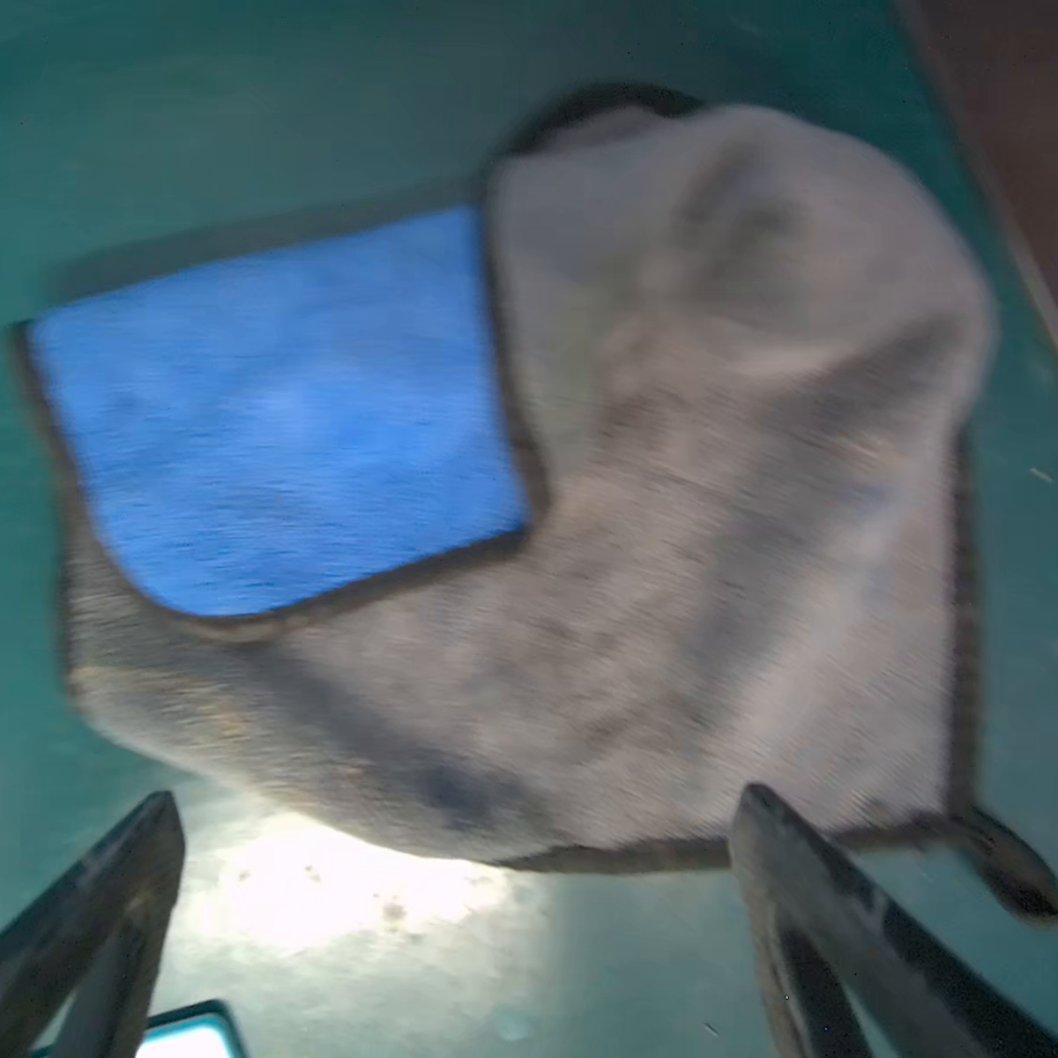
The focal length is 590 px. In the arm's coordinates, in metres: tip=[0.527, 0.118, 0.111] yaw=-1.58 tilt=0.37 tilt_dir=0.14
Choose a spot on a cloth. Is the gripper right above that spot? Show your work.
Cloth: pixel (696, 459)
Going straight down, the gripper lands at: (463, 641)
Offset right in the image ≈ 0.070 m
Offset up in the image ≈ 0.056 m
Image right, in the arm's axes = (cos(yaw), sin(yaw)) = (cos(-1.58), sin(-1.58)) = (-0.009, -1.000)
Image up, in the arm's axes = (-sin(yaw), cos(yaw)) = (1.000, -0.009)
Move = offset right × image right + offset up × image up = 0.070 × (-0.009, -1.000) + 0.056 × (1.000, -0.009) = (0.055, -0.071) m
New position = tip + move = (0.527, 0.118) + (0.055, -0.071) = (0.582, 0.047) m
Distance to move = √(0.055² + (-0.071)²) = 0.090 m
Lined up (within 0.02 m)? 0.090 ≥ 0.02, so no
